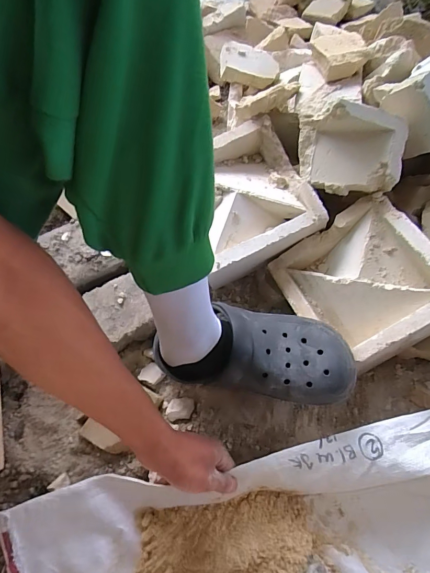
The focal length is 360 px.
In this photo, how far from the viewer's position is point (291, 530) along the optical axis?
44.7cm

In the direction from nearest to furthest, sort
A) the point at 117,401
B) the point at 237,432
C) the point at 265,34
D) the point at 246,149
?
the point at 117,401 < the point at 237,432 < the point at 246,149 < the point at 265,34

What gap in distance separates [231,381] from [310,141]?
362mm

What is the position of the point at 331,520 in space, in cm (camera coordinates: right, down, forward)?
(15.4, 31.0, 47.9)

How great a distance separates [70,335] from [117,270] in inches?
11.17

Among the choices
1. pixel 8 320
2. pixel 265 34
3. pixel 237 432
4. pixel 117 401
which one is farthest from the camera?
pixel 265 34

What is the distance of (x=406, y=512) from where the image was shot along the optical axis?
1.537 feet

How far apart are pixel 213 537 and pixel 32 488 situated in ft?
0.86

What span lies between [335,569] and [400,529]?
0.10 meters

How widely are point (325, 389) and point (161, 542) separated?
11.36 inches

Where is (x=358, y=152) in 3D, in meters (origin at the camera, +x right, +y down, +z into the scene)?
(0.201, -0.188, 0.507)

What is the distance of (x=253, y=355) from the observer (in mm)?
433

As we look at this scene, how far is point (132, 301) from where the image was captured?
0.54 m

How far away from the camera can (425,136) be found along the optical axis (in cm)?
49.1

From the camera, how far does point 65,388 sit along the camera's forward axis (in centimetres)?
30.8

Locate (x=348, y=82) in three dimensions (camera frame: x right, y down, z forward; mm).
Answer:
(209, -318, 566)

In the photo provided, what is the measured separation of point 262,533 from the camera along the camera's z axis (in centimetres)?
44.3

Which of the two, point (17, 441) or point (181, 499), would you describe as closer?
point (181, 499)

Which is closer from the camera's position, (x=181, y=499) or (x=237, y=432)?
(x=181, y=499)

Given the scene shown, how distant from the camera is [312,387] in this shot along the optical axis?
0.43m

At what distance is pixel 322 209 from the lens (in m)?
0.52

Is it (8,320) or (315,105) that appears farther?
(315,105)

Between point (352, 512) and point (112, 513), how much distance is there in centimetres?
31.8
